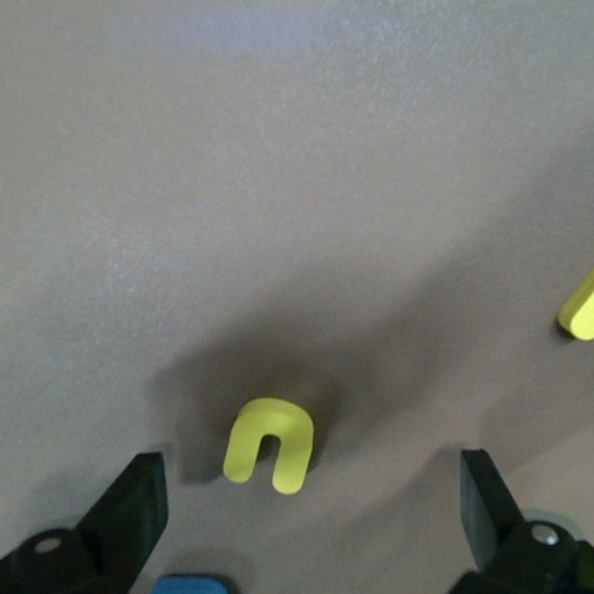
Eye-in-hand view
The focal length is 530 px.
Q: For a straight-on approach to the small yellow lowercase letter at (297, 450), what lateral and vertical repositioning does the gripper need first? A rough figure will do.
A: Left: 4 mm / up: 10 mm
